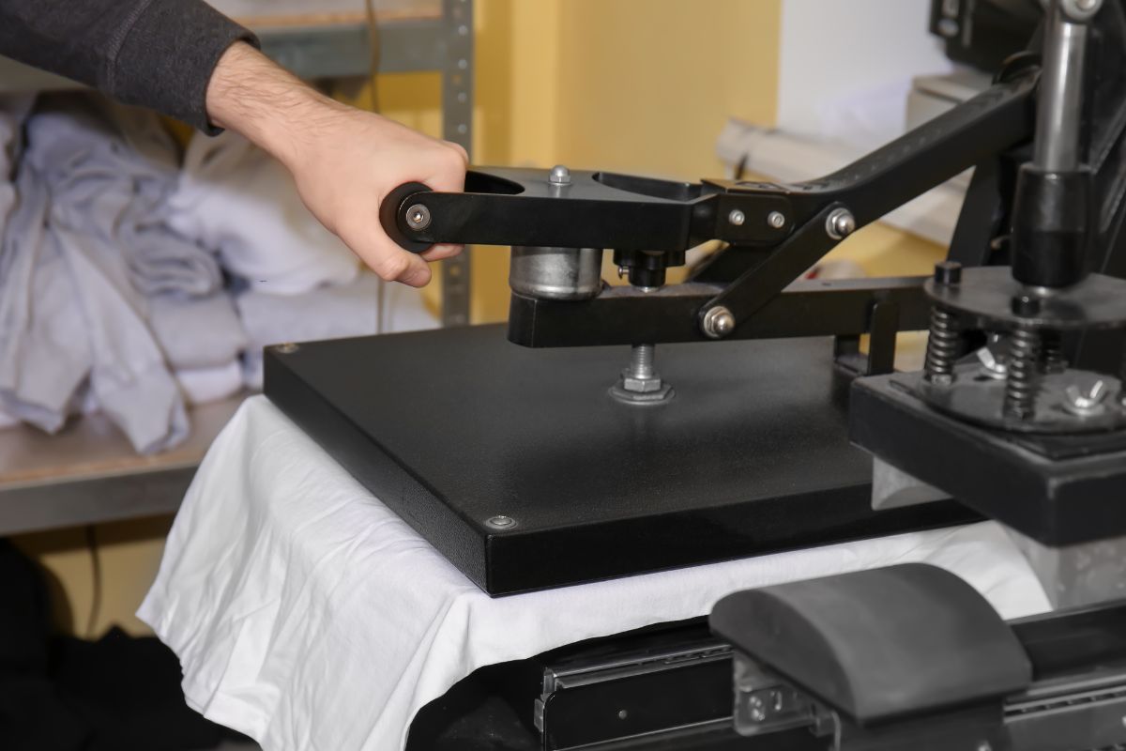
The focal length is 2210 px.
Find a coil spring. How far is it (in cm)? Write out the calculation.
Location: (1023, 374)
Edges: (1019, 418), (1026, 329)
Size in pixels = √((1026 - 1019)² + (418 - 329)²) = 89 px
True size ≈ 4.7 cm
Distance = focal length × true size / size in pixels = 2210 × 4.7 / 89 = 116.7 cm
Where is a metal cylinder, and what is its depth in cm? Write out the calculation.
Location: (556, 272)
Edges: (508, 271), (601, 274)
Size in pixels = √((601 - 508)² + (274 - 271)²) = 93 px
True size ≈ 6.3 cm
Distance = focal length × true size / size in pixels = 2210 × 6.3 / 93 = 149.7 cm
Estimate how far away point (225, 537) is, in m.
1.674
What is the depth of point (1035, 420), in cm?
116.9
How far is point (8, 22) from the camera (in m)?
1.822
